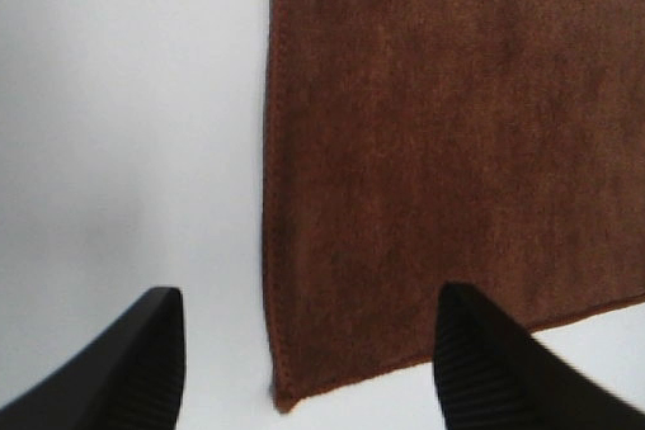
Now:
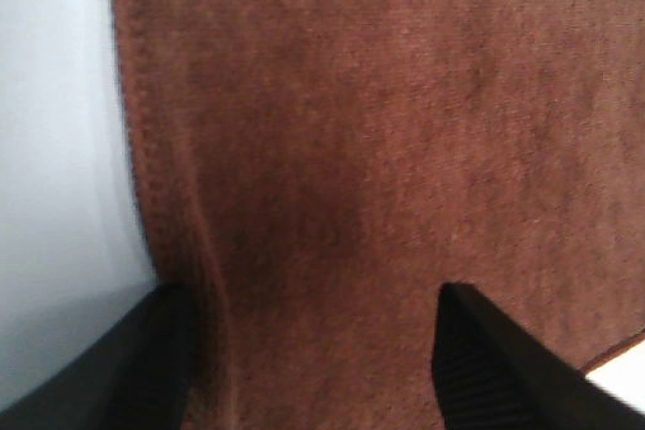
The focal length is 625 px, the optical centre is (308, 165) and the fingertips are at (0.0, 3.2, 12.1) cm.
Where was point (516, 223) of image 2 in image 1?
[534, 172]
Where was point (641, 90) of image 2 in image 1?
[639, 89]
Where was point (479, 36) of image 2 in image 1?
[509, 19]
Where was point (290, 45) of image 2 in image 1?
[378, 0]
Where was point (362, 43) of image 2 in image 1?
[426, 8]
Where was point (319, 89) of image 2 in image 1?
[395, 35]
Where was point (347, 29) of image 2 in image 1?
out of view
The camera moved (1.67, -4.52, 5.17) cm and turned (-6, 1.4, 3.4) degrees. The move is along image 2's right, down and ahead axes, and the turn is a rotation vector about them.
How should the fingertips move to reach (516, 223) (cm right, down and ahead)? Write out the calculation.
Same point in image 1: (534, 172)
Lens distortion: small
Corrected for the turn = (534, 172) rotated by (6, -1.4, -3.4) degrees = (516, 94)
Shift in y = 94 − 223 = -129 px
Pixels from centre = 94 − 165 = -71 px
Depth = (focal length × move down − pixels from centre × move ahead) / shift = (625 × (-4.52) − (-71) × 5.17) / (-129) = (-2825 − (-367.07)) / (-129) = -2457.93 / (-129) = 19.1 cm
Right of the camera = (x − centre x) × depth / focal length = (516 − 308) × 19.1 / 625 = 6.4 cm
Down from the camera = (y − centre y) × depth / focal length = (223 − 165) × 19.1 / 625 = 1.8 cm
Offset = (right, down, depth) − fingertips = (6.4, 1.8, 19.1) − (0.0, 3.2, 12.1) = (6.4, -1.4, 7.0) cm
Between the fingers? no
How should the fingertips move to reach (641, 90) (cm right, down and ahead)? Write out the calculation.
Same point in image 1: (639, 89)
Lens distortion: small
Corrected for the turn = (639, 89) rotated by (6, -1.4, -3.4) degrees = (619, 4)
Shift in y = 4 − 90 = -86 px
Pixels from centre = 4 − 165 = -161 px
Depth = (focal length × move down − pixels from centre × move ahead) / shift = (625 × (-4.52) − (-161) × 5.17) / (-86) = (-2825 − (-832.37)) / (-86) = -1992.63 / (-86) = 23.2 cm
Right of the camera = (x − centre x) × depth / focal length = (641 − 308) × 23.2 / 625 = 12.4 cm
Down from the camera = (y − centre y) × depth / focal length = (90 − 165) × 23.2 / 625 = -2.8 cm
Offset = (right, down, depth) − fingertips = (12.4, -2.8, 23.2) − (0.0, 3.2, 12.1) = (12.4, -6.0, 11.1) cm
Between the fingers? no
